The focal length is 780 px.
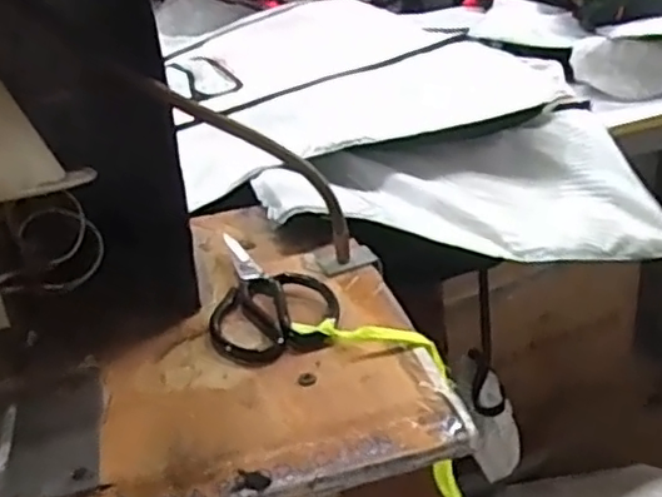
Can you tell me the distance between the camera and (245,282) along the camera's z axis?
69.1 centimetres

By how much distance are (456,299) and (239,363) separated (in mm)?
612

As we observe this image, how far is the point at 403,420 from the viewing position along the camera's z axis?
0.539 metres

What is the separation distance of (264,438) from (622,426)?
976 millimetres

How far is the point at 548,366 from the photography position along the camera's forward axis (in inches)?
48.62

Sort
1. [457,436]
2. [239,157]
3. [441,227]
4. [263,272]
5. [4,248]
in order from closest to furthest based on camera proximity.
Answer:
[457,436] < [4,248] < [263,272] < [441,227] < [239,157]

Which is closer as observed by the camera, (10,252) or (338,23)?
(10,252)

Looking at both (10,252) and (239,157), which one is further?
(239,157)

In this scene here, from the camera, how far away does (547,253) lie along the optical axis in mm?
862

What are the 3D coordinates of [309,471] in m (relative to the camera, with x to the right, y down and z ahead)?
(-0.014, 0.145, 0.508)

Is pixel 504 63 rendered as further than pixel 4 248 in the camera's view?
Yes

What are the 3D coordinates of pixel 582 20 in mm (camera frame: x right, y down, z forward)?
(379, -343, 1199)

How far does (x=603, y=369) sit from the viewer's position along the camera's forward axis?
51.19 inches

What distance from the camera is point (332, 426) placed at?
536mm

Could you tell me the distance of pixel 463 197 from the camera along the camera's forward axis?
2.931 ft

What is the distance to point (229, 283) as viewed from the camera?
2.325ft

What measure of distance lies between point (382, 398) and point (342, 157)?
0.365 m

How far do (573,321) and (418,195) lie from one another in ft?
1.618

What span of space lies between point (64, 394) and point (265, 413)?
16.3cm

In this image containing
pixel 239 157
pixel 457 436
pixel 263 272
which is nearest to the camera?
pixel 457 436

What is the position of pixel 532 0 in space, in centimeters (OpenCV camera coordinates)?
(31.8, -39.2, 125.6)

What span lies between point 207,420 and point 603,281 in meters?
0.863

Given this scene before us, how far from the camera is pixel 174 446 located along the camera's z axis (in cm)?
54.0
